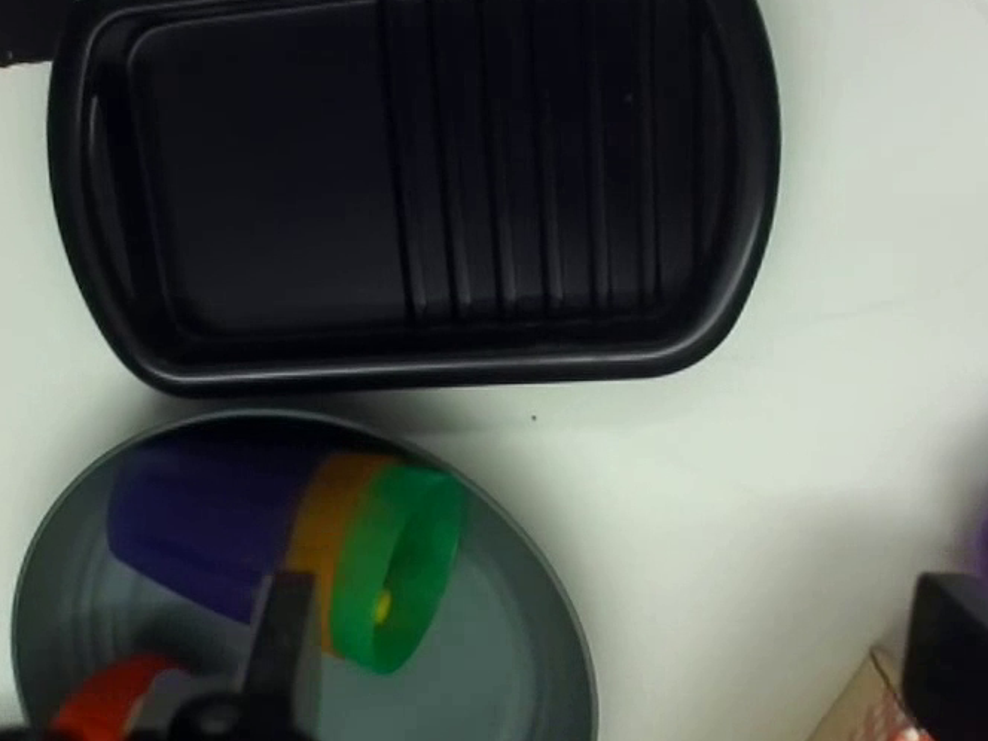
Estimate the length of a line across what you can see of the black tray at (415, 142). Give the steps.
Real size: about 25.6 cm
Opposite edges: (51, 175), (778, 145)
Size in the image = sqrt((778 - 51)^2 + (175 - 145)^2) = 728 px
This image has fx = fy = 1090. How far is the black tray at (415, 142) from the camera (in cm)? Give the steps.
Distance from the camera = focal length * real size / size in the image = 1090 * 25.6 / 728 = 38.3 cm
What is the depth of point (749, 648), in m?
0.44
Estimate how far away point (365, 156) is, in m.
0.41
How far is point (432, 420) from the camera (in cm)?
43.3
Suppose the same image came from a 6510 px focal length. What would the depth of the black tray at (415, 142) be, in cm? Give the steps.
Distance from the camera = focal length * real size / size in the image = 6510 * 25.6 / 728 = 228.9 cm
